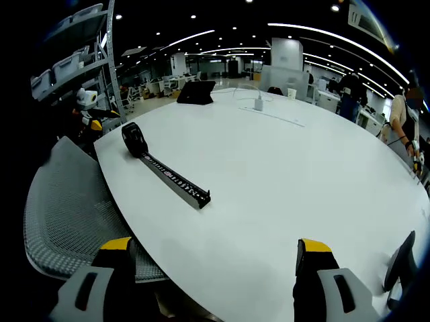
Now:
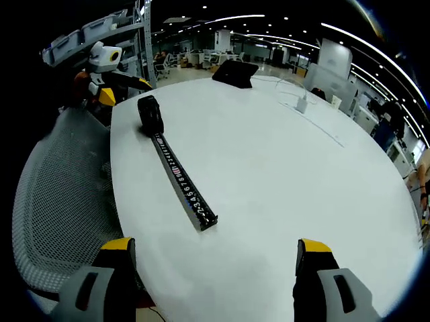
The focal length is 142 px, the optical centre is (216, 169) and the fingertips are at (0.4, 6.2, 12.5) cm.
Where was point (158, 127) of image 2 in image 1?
[143, 148]
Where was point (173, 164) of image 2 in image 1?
[164, 170]
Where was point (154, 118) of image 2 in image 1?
[139, 140]
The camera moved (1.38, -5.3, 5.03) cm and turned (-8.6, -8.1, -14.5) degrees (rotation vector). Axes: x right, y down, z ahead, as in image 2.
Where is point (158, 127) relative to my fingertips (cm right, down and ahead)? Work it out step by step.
In image 1: (143, 148)
Lens distortion: too large to triangulate
Depth by eye ≈ 28.8 cm
Right of the camera ≈ -12.8 cm
Down from the camera ≈ -9.3 cm
From the fingertips = (right, down, depth) - fingertips = (-12.8, -9.3, 28.8) - (0.4, 6.2, 12.5) = (-13.2, -15.5, 16.3) cm
Between the fingers? no
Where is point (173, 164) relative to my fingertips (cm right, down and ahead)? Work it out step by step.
In image 1: (164, 170)
Lens distortion: small
Without the rotation = (164, 170) rotated by (8.6, 8.1, 14.5) degrees = (189, 139)
Shift in y = 139 - 164 = -25 px
Pixels from centre = 139 - 169 = -30 px
Depth = (focal length × move down - pixels from centre × move ahead) / shift = (142 × (-5.3) - (-30) × 5.03) / (-25) = (-752.6 - (-150.9)) / (-25) = -601.7 / (-25) = 24.1 cm
Right of the camera ≈ -7.6 cm
Down from the camera ≈ -0.9 cm
From the fingertips = (right, down, depth) - fingertips = (-7.6, -0.9, 24.1) - (0.4, 6.2, 12.5) = (-8.0, -7.1, 11.6) cm
Between the fingers? no
